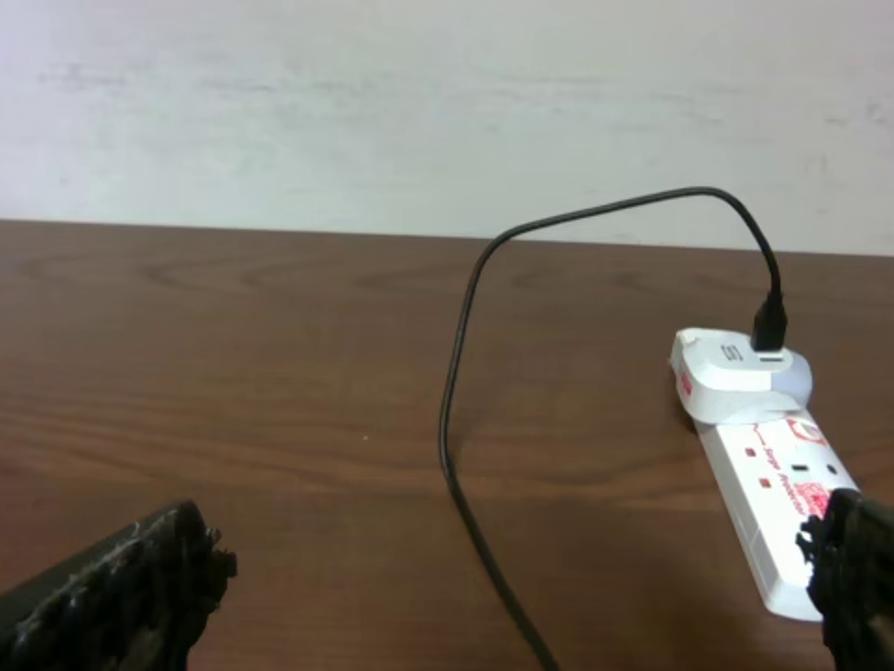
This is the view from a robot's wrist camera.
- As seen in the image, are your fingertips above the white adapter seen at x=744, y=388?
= no
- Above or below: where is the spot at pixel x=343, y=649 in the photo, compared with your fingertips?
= below
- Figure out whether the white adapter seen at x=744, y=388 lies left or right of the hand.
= right
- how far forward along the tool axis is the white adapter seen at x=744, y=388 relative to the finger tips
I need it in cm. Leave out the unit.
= 21
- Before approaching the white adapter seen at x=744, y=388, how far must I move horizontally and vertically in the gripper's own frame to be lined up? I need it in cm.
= right 13 and down 9
